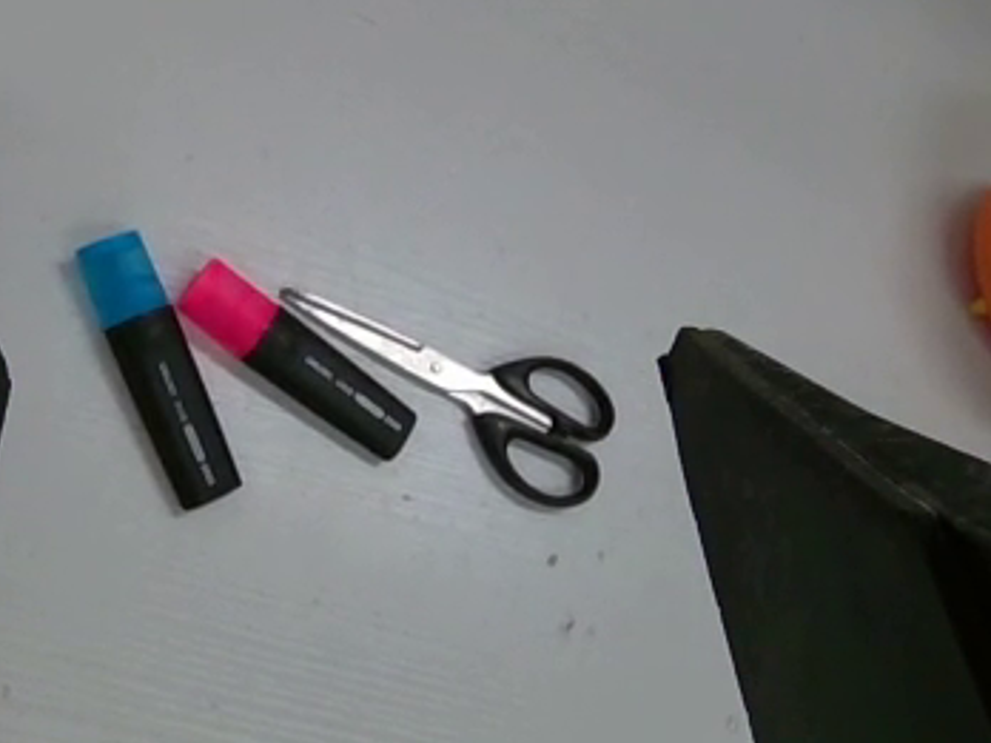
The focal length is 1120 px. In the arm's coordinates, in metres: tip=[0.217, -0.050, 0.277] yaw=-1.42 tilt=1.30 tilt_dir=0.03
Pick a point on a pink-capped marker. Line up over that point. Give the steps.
Pink-capped marker: pixel (220, 300)
Going straight down, the gripper lands at: (45, 555)
Gap right in the image: about 0.053 m
Gap up in the image: about 0.094 m
Image right, in the arm's axes = (cos(yaw), sin(yaw)) = (cos(-1.42), sin(-1.42)) = (0.150, -0.989)
Image up, in the arm's axes = (-sin(yaw), cos(yaw)) = (0.989, 0.150)
Move = gap right * image right + gap up * image up = 0.053 * (0.150, -0.989) + 0.094 * (0.989, 0.150) = (0.101, -0.038) m
New position = tip + move = (0.217, -0.050) + (0.101, -0.038) = (0.318, -0.088) m
Distance to move = sqrt(0.101^2 + (-0.038)^2) = 0.108 m
Already lined up (within 0.02 m)? 0.108 >= 0.02, so no
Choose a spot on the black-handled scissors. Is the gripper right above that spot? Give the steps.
Black-handled scissors: pixel (514, 414)
Going straight down, the gripper lands at: (45, 555)
Gap right in the image: about 0.186 m
Gap up in the image: about 0.065 m
Image right, in the arm's axes = (cos(yaw), sin(yaw)) = (cos(-1.42), sin(-1.42)) = (0.150, -0.989)
Image up, in the arm's axes = (-sin(yaw), cos(yaw)) = (0.989, 0.150)
Move = gap right * image right + gap up * image up = 0.186 * (0.150, -0.989) + 0.065 * (0.989, 0.150) = (0.092, -0.174) m
New position = tip + move = (0.217, -0.050) + (0.092, -0.174) = (0.309, -0.224) m
Distance to move = sqrt(0.092^2 + (-0.174)^2) = 0.197 m
Lined up (within 0.02 m)? 0.197 >= 0.02, so no
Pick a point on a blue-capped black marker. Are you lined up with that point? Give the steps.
Blue-capped black marker: pixel (121, 277)
Going straight down, the gripper lands at: (45, 555)
Gap right in the image: about 0.015 m
Gap up in the image: about 0.098 m
Image right, in the arm's axes = (cos(yaw), sin(yaw)) = (cos(-1.42), sin(-1.42)) = (0.150, -0.989)
Image up, in the arm's axes = (-sin(yaw), cos(yaw)) = (0.989, 0.150)
Move = gap right * image right + gap up * image up = 0.015 * (0.150, -0.989) + 0.098 * (0.989, 0.150) = (0.099, 0.000) m
New position = tip + move = (0.217, -0.050) + (0.099, 0.000) = (0.316, -0.050) m
Distance to move = sqrt(0.099^2 + 0.000^2) = 0.099 m
Lined up (within 0.02 m)? 0.099 >= 0.02, so no
